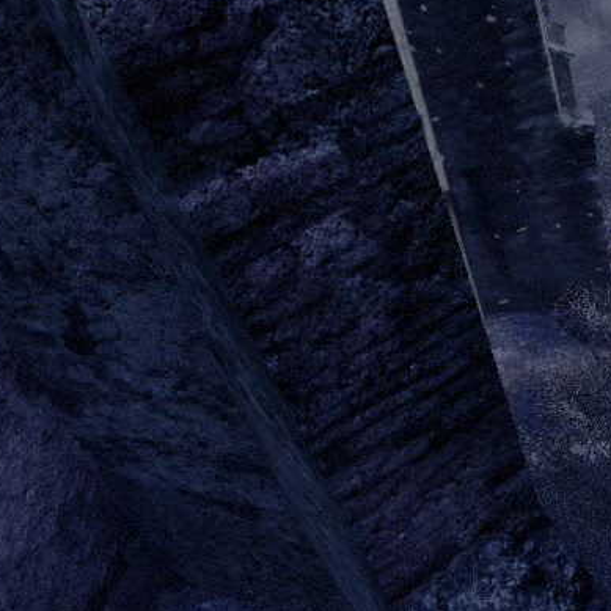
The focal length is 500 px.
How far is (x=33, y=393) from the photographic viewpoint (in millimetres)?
3817

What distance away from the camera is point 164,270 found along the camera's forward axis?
2.57 m

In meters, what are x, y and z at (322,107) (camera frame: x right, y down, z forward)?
(0.04, -0.46, 1.13)

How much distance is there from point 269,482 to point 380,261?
2.40 metres

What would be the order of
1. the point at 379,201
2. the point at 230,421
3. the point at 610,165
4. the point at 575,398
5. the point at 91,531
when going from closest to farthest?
the point at 379,201
the point at 230,421
the point at 91,531
the point at 575,398
the point at 610,165

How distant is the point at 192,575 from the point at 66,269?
3.28 metres

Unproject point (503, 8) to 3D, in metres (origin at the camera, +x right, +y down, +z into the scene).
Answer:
(1.93, -2.93, 4.83)

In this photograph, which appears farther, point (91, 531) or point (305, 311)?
point (91, 531)

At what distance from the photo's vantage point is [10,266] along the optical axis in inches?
123

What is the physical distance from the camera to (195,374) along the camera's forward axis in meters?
2.97

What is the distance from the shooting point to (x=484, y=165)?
5797 millimetres

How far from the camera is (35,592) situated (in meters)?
3.73

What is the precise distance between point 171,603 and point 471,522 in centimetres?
414

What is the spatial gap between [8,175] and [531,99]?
4.97 m

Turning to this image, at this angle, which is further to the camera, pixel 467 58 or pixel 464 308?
pixel 467 58

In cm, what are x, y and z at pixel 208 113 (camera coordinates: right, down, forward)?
(-21, -41, 104)

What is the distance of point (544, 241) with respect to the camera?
6064 mm

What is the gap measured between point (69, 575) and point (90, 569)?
0.18m

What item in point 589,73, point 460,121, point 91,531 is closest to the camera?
point 91,531

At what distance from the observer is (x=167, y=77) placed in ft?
3.23

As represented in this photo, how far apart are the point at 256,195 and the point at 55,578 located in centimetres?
400

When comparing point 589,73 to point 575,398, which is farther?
point 589,73

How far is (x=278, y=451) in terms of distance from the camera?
2246mm
